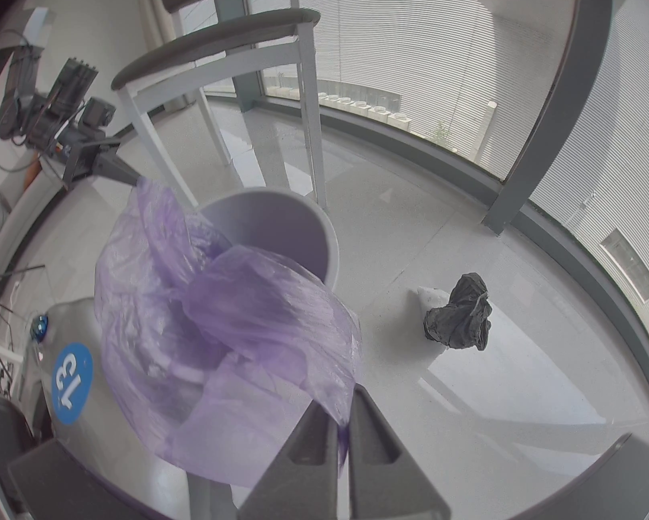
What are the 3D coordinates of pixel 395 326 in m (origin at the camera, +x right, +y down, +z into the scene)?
(0.132, 0.123, 0.364)

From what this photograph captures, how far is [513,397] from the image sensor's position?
0.804 ft

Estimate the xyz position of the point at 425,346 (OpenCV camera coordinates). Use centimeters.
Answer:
(18.4, 15.7, 33.5)

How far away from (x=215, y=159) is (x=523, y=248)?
1150 millimetres

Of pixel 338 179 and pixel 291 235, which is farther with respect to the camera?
pixel 338 179

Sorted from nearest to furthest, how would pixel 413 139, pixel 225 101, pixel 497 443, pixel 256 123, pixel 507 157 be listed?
pixel 497 443 < pixel 507 157 < pixel 413 139 < pixel 256 123 < pixel 225 101

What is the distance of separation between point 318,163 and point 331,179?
18.7cm

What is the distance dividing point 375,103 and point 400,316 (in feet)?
2.548

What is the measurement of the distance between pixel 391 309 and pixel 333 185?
400 mm

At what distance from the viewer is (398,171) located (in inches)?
24.49

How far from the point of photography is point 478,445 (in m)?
0.216

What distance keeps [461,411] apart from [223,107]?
80.77 inches

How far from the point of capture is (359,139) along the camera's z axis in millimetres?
749

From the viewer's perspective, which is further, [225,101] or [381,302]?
[225,101]

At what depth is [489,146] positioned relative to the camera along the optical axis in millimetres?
465

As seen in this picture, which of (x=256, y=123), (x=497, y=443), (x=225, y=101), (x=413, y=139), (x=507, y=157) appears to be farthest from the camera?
(x=225, y=101)

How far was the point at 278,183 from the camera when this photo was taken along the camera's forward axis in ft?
2.085

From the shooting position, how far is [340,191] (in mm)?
585

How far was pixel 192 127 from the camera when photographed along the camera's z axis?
1.175 m

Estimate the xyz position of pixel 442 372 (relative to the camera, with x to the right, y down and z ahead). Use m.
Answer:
(0.211, 0.199, 0.306)

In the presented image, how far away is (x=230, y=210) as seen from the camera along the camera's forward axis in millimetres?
255

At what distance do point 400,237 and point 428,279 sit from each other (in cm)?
12.2

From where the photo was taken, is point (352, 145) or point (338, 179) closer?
point (338, 179)
